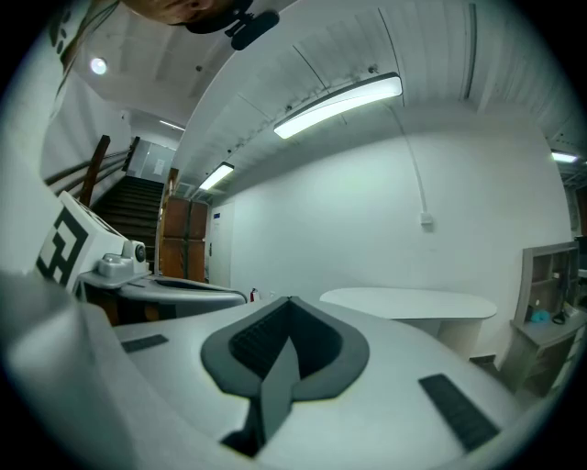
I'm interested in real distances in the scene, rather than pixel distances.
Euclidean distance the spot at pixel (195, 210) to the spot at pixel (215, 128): 68.0 inches
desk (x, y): (412, 301)
